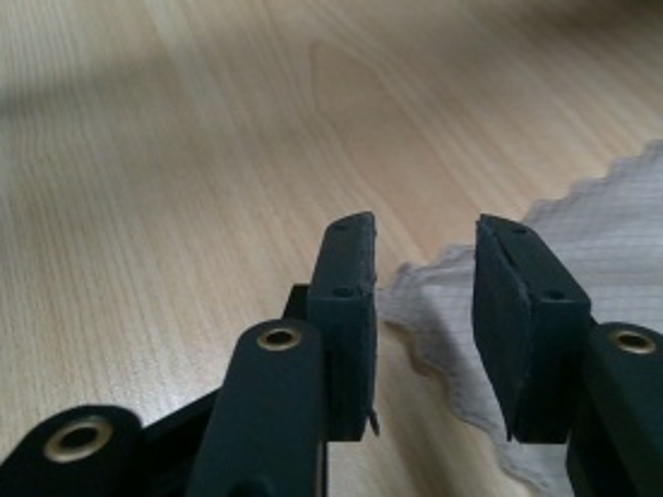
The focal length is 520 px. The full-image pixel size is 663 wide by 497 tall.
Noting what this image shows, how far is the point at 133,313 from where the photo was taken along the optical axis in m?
0.136

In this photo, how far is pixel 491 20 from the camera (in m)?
0.177

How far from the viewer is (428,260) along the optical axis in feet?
0.432

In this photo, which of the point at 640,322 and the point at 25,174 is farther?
the point at 25,174

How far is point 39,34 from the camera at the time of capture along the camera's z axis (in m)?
0.203

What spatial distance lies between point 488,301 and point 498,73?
0.104 meters

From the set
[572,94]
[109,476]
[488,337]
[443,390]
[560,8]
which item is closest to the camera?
[109,476]

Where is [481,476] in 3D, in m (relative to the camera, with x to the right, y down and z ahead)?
(0.031, 0.047, 0.104)

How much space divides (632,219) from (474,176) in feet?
0.142

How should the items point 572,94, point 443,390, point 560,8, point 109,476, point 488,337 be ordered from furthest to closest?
point 560,8, point 572,94, point 443,390, point 488,337, point 109,476

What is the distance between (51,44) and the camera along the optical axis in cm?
20.0

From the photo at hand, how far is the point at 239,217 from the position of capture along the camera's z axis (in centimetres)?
14.7

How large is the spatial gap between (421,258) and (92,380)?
0.084 metres

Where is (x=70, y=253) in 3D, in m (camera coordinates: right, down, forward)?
(-0.070, 0.001, 0.148)

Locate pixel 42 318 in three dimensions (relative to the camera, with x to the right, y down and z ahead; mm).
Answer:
(-72, 18, 139)

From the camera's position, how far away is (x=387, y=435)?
0.111m

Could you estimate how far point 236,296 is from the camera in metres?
0.134

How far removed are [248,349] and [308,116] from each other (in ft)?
0.365

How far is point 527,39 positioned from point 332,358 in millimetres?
146

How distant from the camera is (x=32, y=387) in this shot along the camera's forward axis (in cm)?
12.9

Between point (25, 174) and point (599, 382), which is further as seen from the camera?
point (25, 174)

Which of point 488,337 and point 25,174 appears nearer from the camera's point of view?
point 488,337

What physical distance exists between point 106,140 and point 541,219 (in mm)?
133
